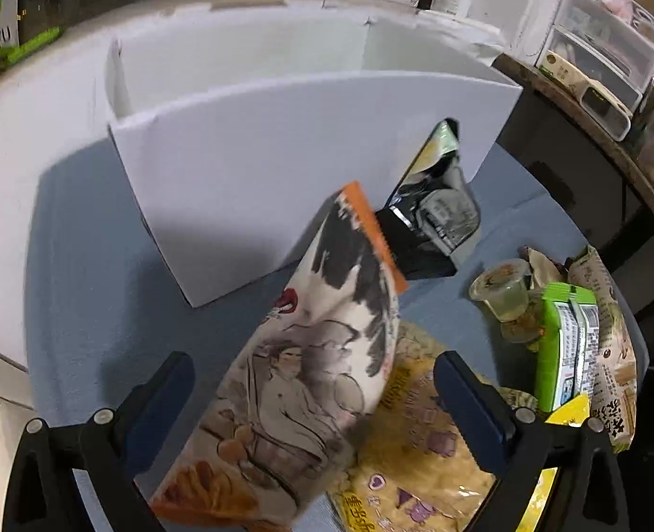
The spot at x=445, y=376 is at a depth of 96 mm.
The white box at x=274, y=149 is at a depth of 100 mm.
The spot at x=304, y=134 is at a depth of 103 mm.
The yellow snack bag at x=416, y=477 is at a depth of 93 mm.
The jelly cup at x=502, y=292 is at a depth of 171 mm.
